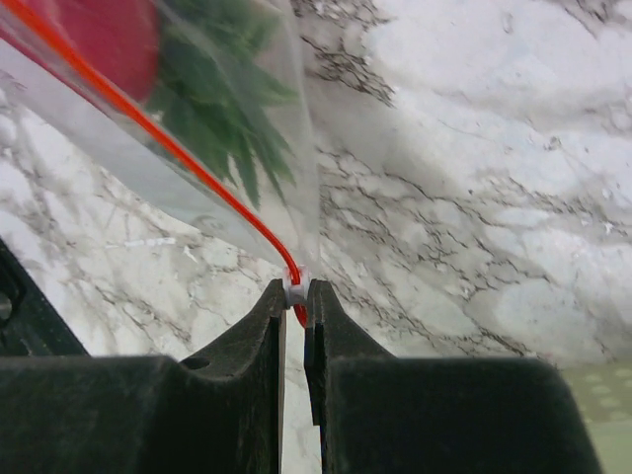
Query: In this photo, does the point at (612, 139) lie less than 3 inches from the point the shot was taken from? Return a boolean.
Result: False
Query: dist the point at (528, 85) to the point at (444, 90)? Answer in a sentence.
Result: A straight line from the point at (528, 85) to the point at (444, 90) would be 1.9 inches long.
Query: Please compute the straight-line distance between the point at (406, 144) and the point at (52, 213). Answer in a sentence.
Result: The distance of the point at (406, 144) from the point at (52, 213) is about 14.7 inches.
